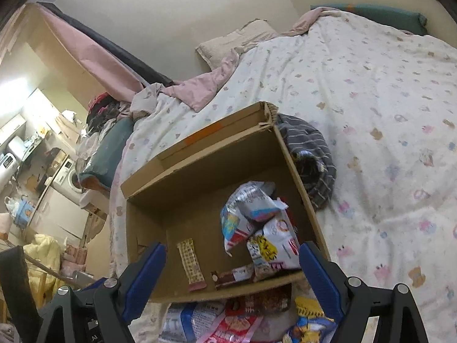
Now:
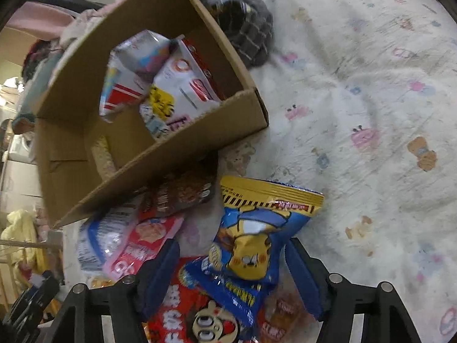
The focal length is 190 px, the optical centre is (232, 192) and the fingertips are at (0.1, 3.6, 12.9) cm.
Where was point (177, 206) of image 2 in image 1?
[262, 311]
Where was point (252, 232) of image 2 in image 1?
[314, 329]
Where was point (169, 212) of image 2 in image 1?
[255, 313]
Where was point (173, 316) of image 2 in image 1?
out of view
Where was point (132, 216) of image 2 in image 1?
[220, 310]
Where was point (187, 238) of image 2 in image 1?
[261, 329]
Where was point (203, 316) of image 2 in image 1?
out of view
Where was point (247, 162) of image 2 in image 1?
[309, 287]
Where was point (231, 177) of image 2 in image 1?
[301, 297]
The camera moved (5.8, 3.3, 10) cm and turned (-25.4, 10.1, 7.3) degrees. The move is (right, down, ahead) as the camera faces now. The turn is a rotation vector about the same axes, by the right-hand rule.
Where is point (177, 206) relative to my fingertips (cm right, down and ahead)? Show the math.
In image 1: (262, 311)
Lens distortion: too large to triangulate
Depth by eye ≈ 16.3 cm
Right of the camera ≈ -4.9 cm
Down from the camera ≈ 1.2 cm
Offset = (right, down, depth) − fingertips = (-4.9, 1.2, 16.3) − (0.1, 3.6, 12.9) = (-5.0, -2.4, 3.4) cm
Would the fingertips close on that exact spot? no
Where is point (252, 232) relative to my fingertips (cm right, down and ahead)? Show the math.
In image 1: (314, 329)
Lens distortion: too large to triangulate
Depth by eye ≈ 11.1 cm
Right of the camera = (x − centre x) × depth ÷ focal length = (252 − 232) × 11.1 ÷ 190 = 1.2 cm
Down from the camera = (y − centre y) × depth ÷ focal length = (232 − 192) × 11.1 ÷ 190 = 2.3 cm
Offset = (right, down, depth) − fingertips = (1.2, 2.3, 11.1) − (0.1, 3.6, 12.9) = (1.1, -1.3, -1.8) cm
Would the fingertips close on that exact spot? maybe
